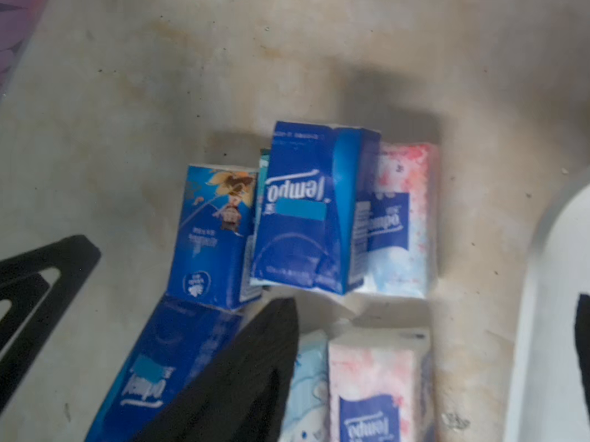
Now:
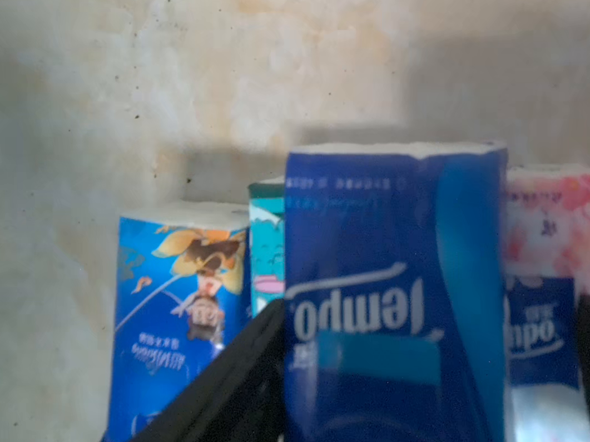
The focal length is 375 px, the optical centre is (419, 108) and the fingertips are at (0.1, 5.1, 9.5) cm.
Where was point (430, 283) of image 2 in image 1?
[327, 178]
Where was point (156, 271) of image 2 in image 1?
[206, 193]
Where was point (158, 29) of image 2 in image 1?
[216, 65]
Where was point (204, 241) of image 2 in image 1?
[234, 177]
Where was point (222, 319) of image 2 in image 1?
[239, 218]
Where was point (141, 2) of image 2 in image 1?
[208, 49]
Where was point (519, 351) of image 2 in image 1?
[381, 229]
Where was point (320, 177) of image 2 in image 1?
[288, 132]
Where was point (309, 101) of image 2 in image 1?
[299, 109]
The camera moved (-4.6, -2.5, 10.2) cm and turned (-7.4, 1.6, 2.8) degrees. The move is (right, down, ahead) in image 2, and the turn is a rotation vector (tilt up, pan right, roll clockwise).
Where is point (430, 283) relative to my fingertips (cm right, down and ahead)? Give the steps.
In image 1: (327, 178)
Lens distortion: small
With the camera's turn undone = (327, 178) rotated by (7.4, -1.6, -2.8) degrees = (320, 134)
Parallax in y = 134 - 283 = -149 px
Pixels from centre = 134 - 108 = 26 px
Depth = (focal length × move down - pixels from centre × move ahead) / parallax = (375 × (-2.5) - 26 × 10.2) / (-149) = (-937.5 - 265.2) / (-149) = -1202.7 / (-149) = 8.1 cm
Right of the camera ≈ 0.2 cm
Down from the camera ≈ 3.5 cm
From the fingertips = (right, down, depth) - fingertips = (0.2, 3.5, 8.1) - (0.1, 5.1, 9.5) = (0.1, -1.6, -1.4) cm
Would closing now pinch that exact spot? no
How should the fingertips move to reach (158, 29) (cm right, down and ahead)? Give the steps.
In image 1: (216, 65)
Lens distortion: small
With the camera's turn undone = (216, 65) rotated by (7.4, -1.6, -2.8) degrees = (194, 25)
Parallax in x = 194 - 158 = 36 px
Pixels from centre = 194 - 419 = -225 px
Depth = (focal length × move right - pixels from centre × move ahead) / parallax = (375 × (-4.6) - (-225) × 10.2) / 36 = (-1725 - (-2295)) / 36 = 570 / 36 = 15.8 cm
Right of the camera ≈ -11.1 cm
Down from the camera ≈ -3.1 cm
From the fingertips = (right, down, depth) - fingertips = (-11.1, -3.1, 15.8) - (0.1, 5.1, 9.5) = (-11.2, -8.2, 6.3) cm
Would closing now pinch that exact spot? no
